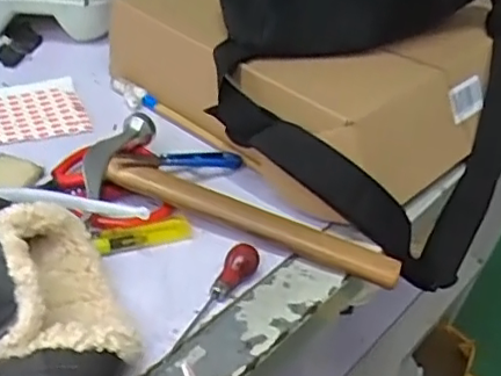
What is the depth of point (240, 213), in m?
0.474
